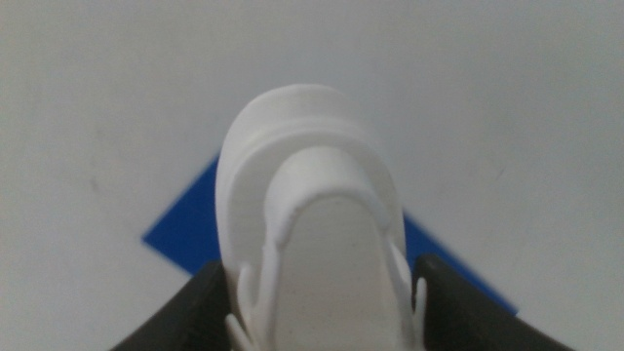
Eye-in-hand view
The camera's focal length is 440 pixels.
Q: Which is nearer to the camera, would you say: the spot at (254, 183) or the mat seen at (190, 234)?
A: spot at (254, 183)
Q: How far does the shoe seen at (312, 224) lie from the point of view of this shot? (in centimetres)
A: 11.3
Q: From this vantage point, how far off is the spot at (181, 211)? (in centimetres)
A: 22.3
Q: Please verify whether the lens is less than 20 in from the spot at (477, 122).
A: Yes
